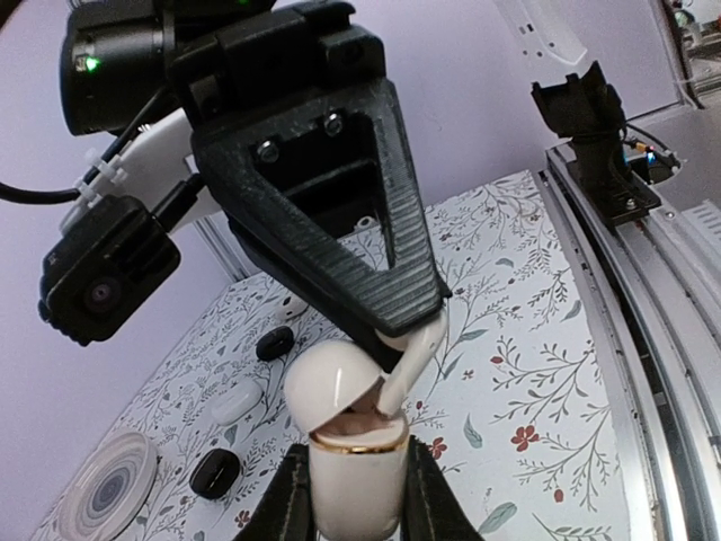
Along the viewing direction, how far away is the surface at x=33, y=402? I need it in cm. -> Approximately 43.1 cm.
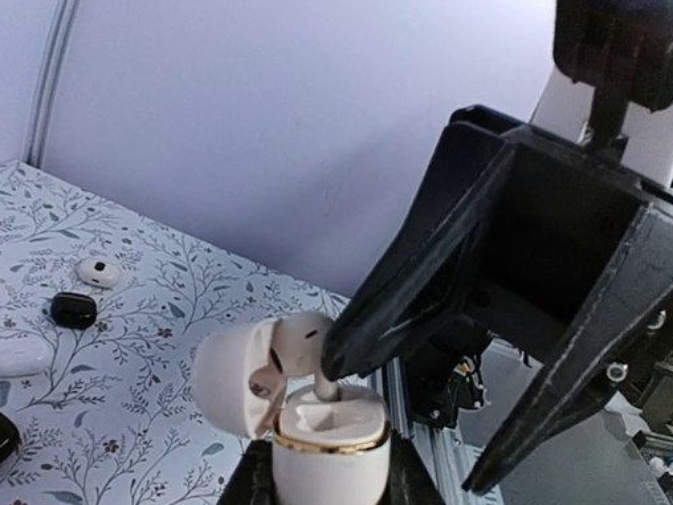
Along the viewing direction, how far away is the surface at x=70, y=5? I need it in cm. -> Approximately 62.1 cm.
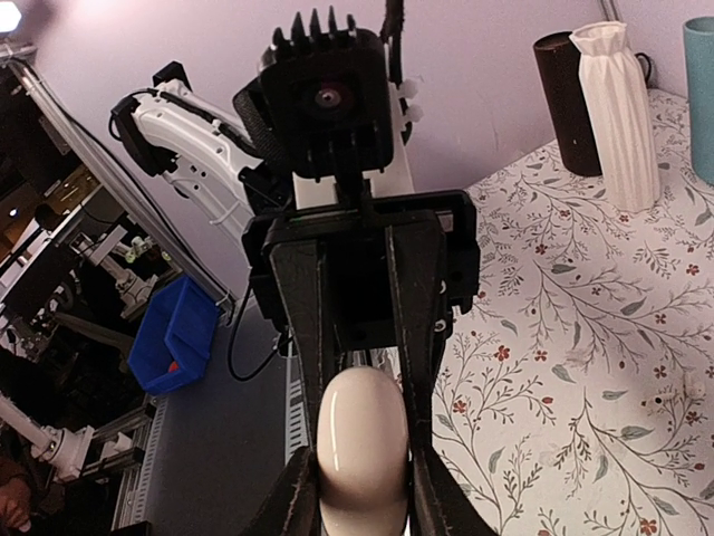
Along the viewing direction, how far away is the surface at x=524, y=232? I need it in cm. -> Approximately 51.1 cm.
